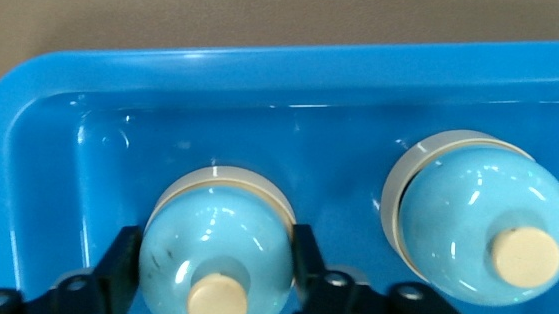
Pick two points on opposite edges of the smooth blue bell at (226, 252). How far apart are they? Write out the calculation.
True size ≈ 5.2 cm
Endpoints: (140, 252), (291, 252)
Size in pixels = 291 - 140 = 151 px
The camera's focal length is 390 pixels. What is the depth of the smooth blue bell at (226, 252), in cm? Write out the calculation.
Depth = focal length × true size / size in pixels = 390 × 5.2 / 151 = 13.4 cm
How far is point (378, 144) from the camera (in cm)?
16.3
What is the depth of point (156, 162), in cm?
16.3
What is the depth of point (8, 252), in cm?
13.5
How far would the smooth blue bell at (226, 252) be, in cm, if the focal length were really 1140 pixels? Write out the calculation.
Depth = focal length × true size / size in pixels = 1140 × 5.2 / 151 = 39.3 cm
